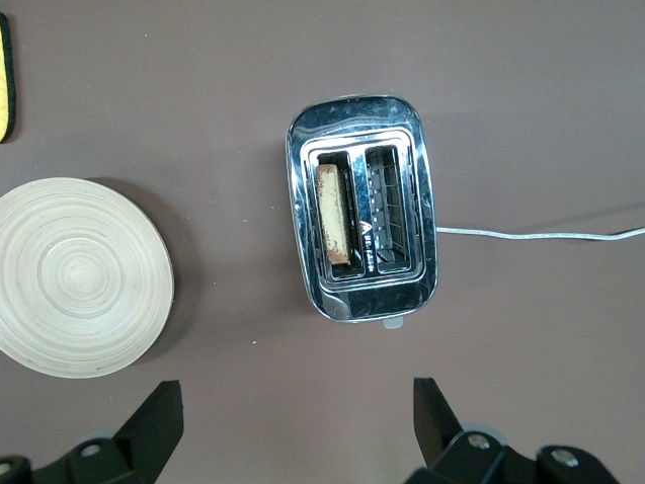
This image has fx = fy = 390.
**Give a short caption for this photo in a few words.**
Bread in a shiny toaster

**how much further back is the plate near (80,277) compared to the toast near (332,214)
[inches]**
Something like 6.6 inches.

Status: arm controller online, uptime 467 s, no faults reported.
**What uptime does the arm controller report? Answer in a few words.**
467 s

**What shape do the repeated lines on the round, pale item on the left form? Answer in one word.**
Circles

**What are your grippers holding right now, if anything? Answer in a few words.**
Nothing

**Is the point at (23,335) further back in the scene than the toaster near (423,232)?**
Yes

